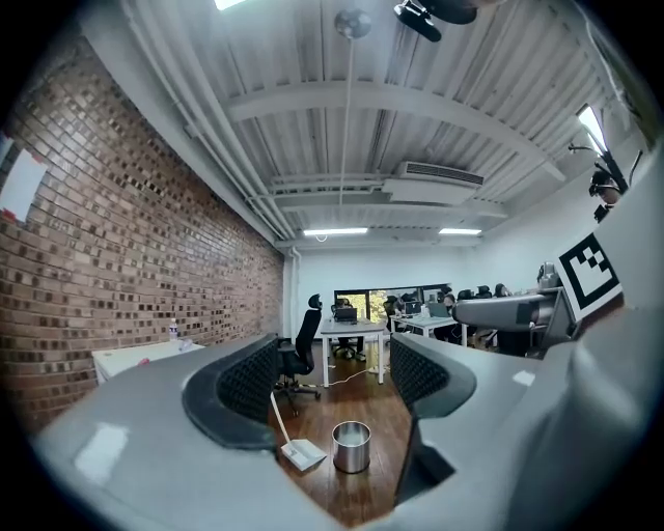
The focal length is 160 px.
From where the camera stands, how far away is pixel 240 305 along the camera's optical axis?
2062 millimetres

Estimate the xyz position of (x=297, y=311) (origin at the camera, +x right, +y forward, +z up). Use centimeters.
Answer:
(-93.9, 373.6, -129.0)

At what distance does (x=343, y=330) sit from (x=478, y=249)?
4759 millimetres

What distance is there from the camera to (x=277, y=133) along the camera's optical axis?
1.463 m

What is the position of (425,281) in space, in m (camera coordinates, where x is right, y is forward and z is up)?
(2.639, 4.158, -0.628)

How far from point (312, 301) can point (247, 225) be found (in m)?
1.667

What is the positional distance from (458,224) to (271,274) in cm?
496.6

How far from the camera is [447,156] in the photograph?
170.7 centimetres

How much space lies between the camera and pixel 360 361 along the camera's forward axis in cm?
247.9

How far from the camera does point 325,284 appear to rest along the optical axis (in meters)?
4.098

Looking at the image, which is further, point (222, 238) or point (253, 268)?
point (253, 268)

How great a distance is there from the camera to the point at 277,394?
4.500ft

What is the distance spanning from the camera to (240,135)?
4.509 feet

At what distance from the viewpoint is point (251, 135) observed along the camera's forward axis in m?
1.421

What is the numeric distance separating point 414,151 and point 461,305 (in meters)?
2.382

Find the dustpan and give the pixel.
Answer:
[302, 453]

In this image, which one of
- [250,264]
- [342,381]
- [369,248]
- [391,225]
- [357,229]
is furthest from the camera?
[369,248]

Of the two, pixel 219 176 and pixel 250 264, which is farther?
pixel 250 264
